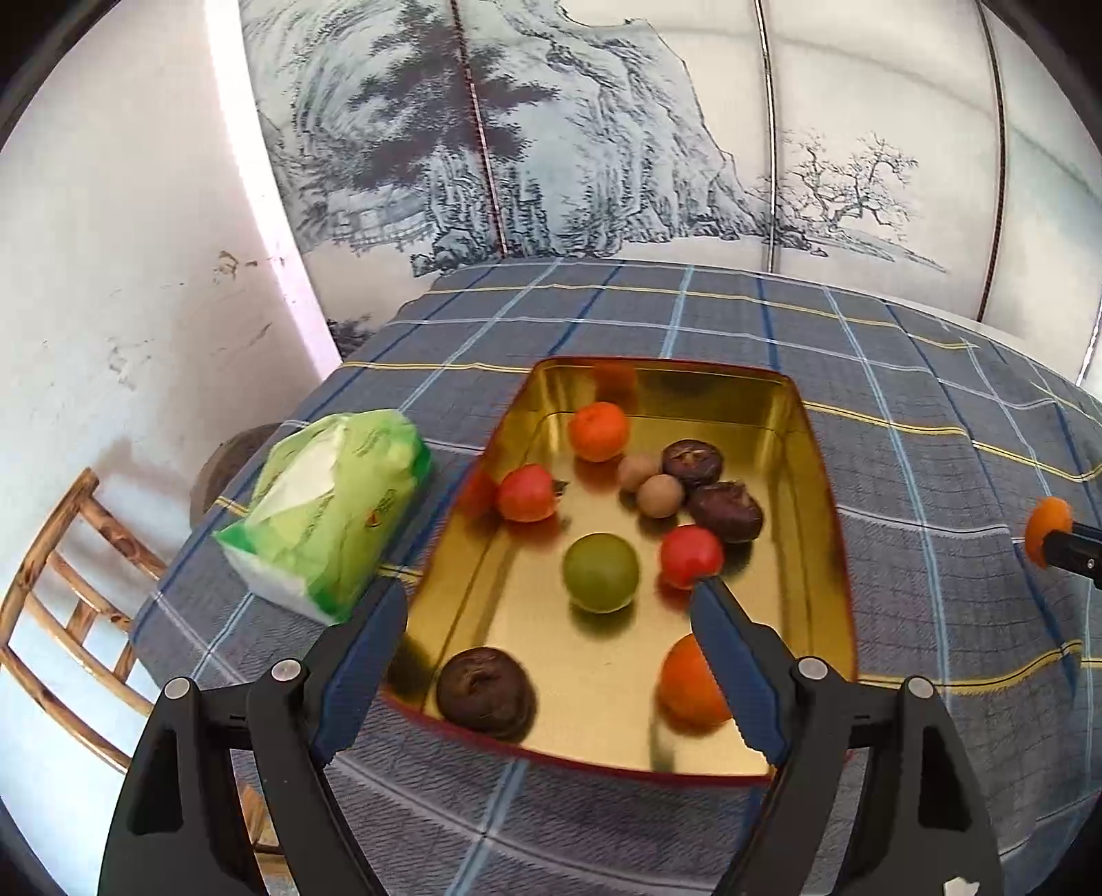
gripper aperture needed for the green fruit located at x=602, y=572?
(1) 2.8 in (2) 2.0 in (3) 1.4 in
(3)
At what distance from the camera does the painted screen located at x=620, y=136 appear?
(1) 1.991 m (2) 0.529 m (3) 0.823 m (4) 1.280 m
(2)
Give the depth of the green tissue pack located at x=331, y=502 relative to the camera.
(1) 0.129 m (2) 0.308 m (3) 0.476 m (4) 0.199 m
(4)
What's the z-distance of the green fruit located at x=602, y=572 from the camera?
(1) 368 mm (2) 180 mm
(2)
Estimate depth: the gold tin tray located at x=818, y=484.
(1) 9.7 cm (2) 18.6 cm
(2)
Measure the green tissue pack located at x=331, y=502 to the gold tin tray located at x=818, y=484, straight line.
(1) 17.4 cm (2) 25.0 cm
(2)
